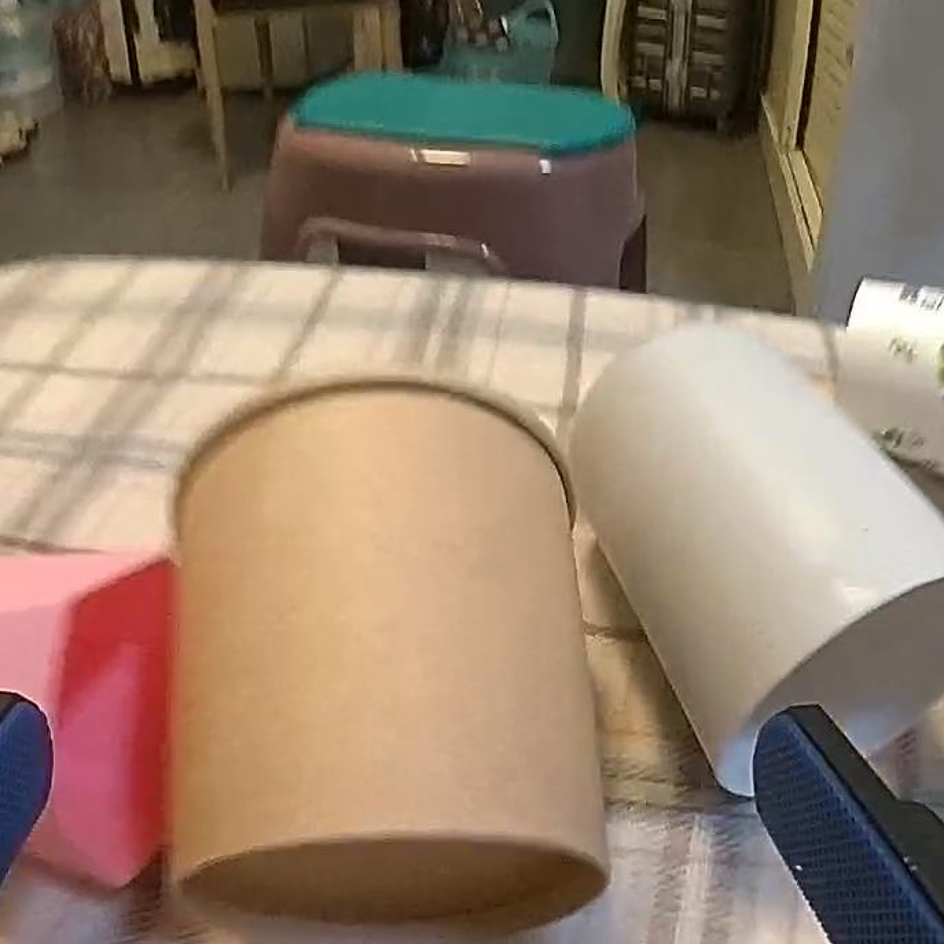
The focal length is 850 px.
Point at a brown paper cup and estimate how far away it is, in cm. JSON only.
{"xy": [388, 723], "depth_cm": 11.4}
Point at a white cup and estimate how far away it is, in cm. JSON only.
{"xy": [785, 568], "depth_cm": 14.5}
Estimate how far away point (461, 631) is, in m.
0.13
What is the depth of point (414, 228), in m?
0.67
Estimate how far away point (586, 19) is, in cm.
208.1
